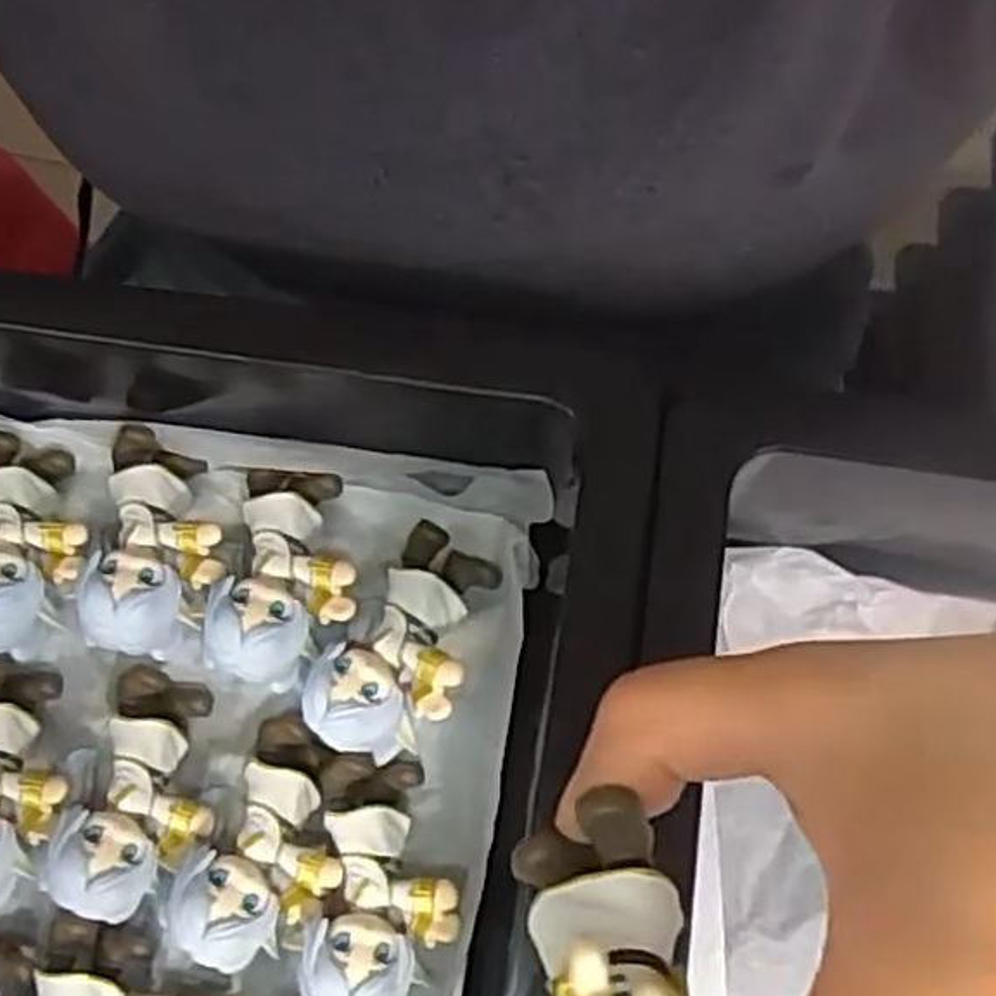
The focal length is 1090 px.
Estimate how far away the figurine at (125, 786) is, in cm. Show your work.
Opposite edges: (189, 682), (88, 922)
Real size ≈ 6.8 cm
Apparent size = √((189 - 88)² + (922 - 682)²) = 260 px
Depth = focal length · real size / apparent size = 1090 · 6.8 / 260 = 28.5 cm
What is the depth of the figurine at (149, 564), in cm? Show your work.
Opposite edges: (149, 428), (94, 646)
Real size ≈ 6.2 cm
Apparent size = √((149 - 94)² + (646 - 428)²) = 225 px
Depth = focal length · real size / apparent size = 1090 · 6.2 / 225 = 30.0 cm
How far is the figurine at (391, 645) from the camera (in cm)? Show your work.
Opposite edges: (479, 557), (335, 750)
Real size ≈ 6.4 cm
Apparent size = √((479 - 335)² + (750 - 557)²) = 241 px
Depth = focal length · real size / apparent size = 1090 · 6.4 / 241 = 28.9 cm
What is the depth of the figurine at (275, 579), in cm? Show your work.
Opposite edges: (322, 472), (257, 686)
Real size ≈ 6.0 cm
Apparent size = √((322 - 257)² + (686 - 472)²) = 224 px
Depth = focal length · real size / apparent size = 1090 · 6.0 / 224 = 29.2 cm
